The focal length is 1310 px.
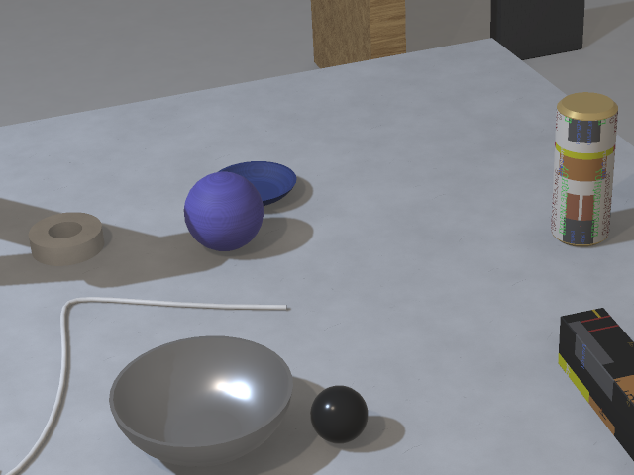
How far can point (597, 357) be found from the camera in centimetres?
96.7

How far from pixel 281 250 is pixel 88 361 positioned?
0.744 feet

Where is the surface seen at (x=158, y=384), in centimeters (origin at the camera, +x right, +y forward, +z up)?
(-12.3, 100.8, -11.3)

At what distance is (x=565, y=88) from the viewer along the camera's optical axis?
313.8 cm

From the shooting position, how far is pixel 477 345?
1.068m

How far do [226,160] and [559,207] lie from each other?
0.376m

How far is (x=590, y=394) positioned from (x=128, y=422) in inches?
13.67

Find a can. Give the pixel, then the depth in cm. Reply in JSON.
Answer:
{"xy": [583, 168], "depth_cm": 114.9}

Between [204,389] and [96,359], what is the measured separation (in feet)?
0.371

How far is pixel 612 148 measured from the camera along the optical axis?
1.151m

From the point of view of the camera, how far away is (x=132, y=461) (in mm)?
963

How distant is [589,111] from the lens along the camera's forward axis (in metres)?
1.130

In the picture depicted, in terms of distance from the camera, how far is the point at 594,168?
3.770 ft

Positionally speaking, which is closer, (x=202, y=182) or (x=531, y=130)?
(x=202, y=182)

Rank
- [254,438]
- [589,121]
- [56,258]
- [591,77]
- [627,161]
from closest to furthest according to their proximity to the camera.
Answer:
[254,438] → [589,121] → [56,258] → [627,161] → [591,77]

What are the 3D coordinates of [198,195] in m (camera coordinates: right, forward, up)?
(-0.107, 1.182, 0.038)

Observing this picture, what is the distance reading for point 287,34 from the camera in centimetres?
353.5

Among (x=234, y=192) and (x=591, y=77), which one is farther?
(x=591, y=77)
